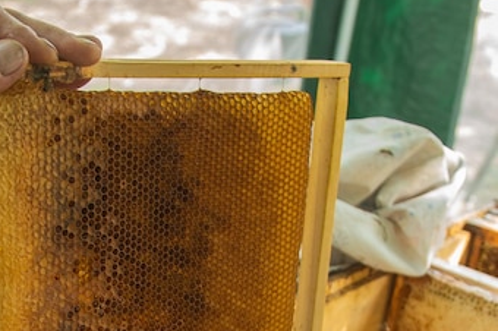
viewer distance to the white cloth rag near (393, 195): 1.4 metres
